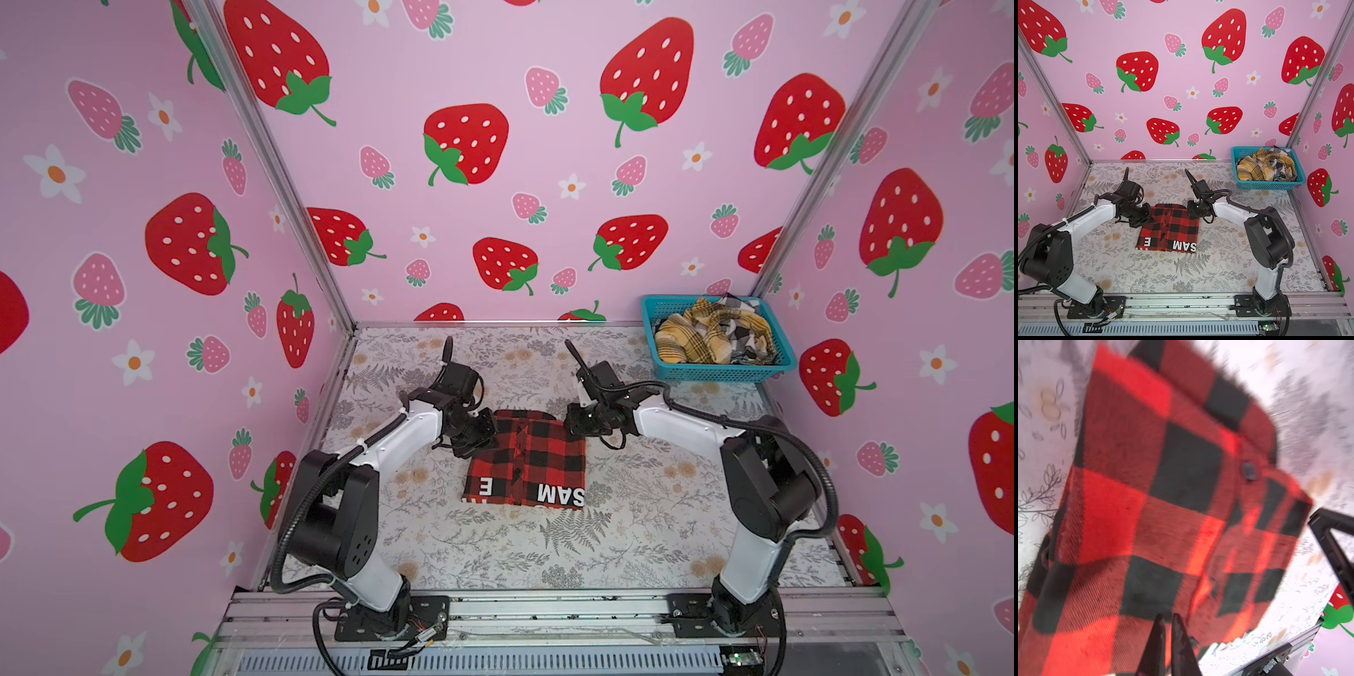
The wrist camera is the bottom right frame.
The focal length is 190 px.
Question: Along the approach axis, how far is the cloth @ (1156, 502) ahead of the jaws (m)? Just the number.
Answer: 0.037

